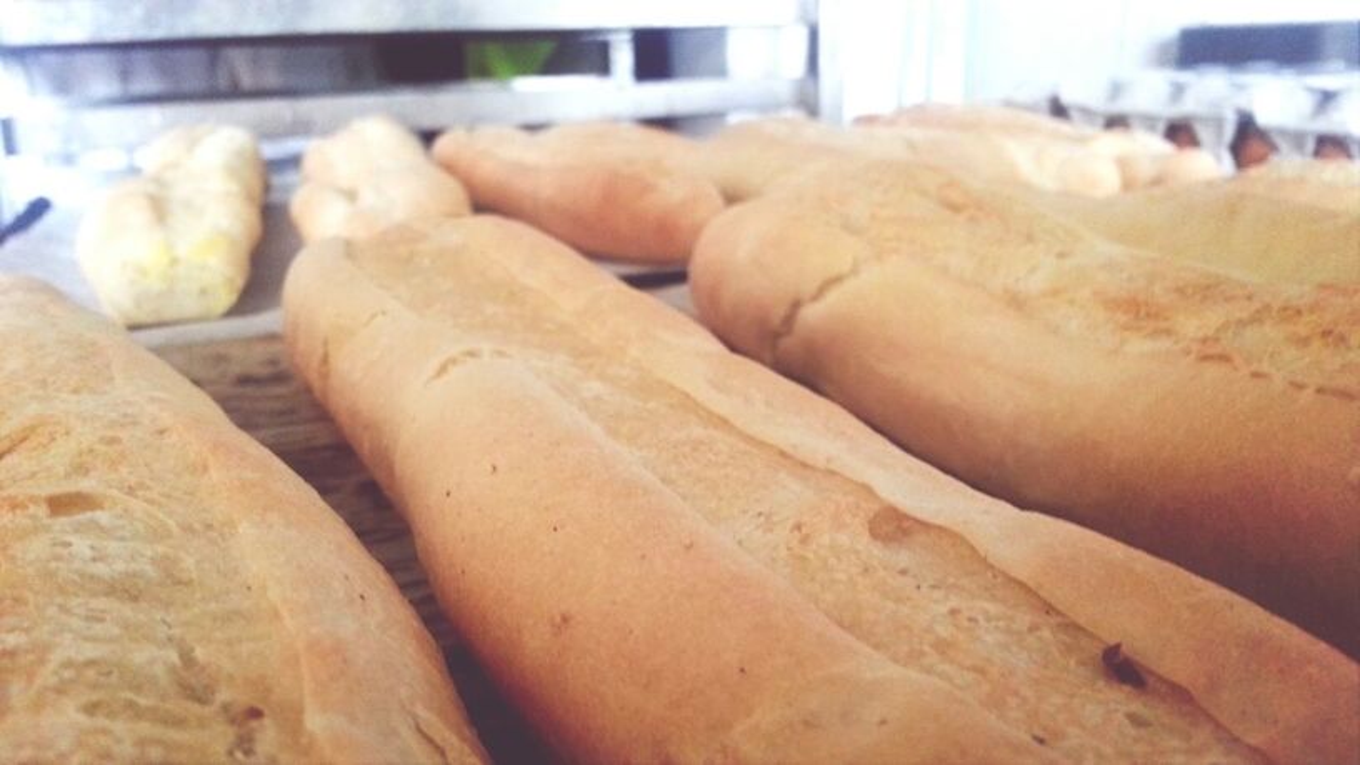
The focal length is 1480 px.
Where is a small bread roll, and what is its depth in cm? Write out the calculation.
Position in the image: (177, 229)
Edges: (114, 317), (247, 134)
Span in pixels = sqrt((247 - 114)**2 + (317 - 134)**2) = 226 px
Physical span ~ 10.7 cm
Depth = focal length * physical span / span in pixels = 1480 * 10.7 / 226 = 70.1 cm
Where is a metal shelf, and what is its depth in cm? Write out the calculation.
Position in the image: (405, 110)
Edges: (12, 130), (812, 84)
Span in pixels = sqrt((812 - 12)**2 + (130 - 84)**2) = 801 px
Physical span ~ 53.7 cm
Depth = focal length * physical span / span in pixels = 1480 * 53.7 / 801 = 99.2 cm
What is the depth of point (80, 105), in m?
0.893
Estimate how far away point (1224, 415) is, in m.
0.488
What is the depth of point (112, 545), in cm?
43.5
